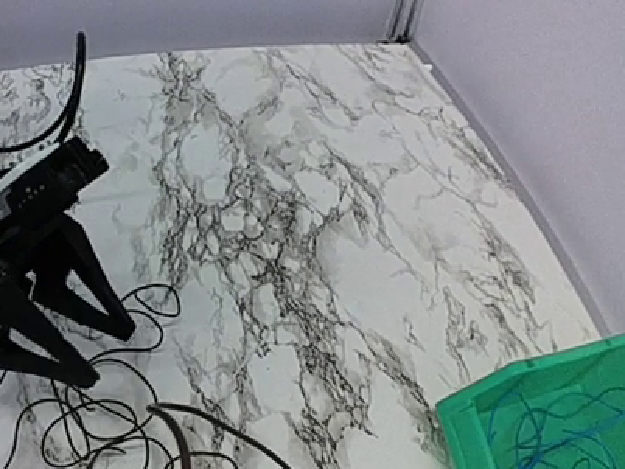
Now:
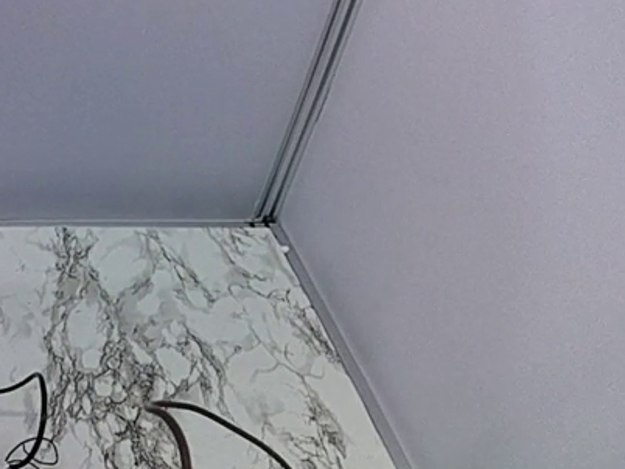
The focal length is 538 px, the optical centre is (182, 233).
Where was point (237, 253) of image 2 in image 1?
[375, 70]
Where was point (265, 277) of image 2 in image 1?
[412, 94]
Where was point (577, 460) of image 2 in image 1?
out of view
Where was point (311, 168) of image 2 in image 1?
out of view
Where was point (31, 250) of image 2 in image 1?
[132, 78]
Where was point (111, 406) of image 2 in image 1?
[244, 243]
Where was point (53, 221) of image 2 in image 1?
[154, 50]
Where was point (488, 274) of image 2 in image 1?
out of view
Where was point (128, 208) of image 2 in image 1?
[241, 32]
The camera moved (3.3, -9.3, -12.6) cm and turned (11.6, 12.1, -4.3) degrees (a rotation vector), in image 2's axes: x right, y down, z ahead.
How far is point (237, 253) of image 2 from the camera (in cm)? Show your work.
Same point in image 1: (375, 70)
Lens distortion: too large to triangulate
Depth ≈ 85.7 cm
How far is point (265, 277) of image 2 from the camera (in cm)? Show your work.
Same point in image 1: (412, 94)
Lens distortion: too large to triangulate
Depth ≈ 82.6 cm
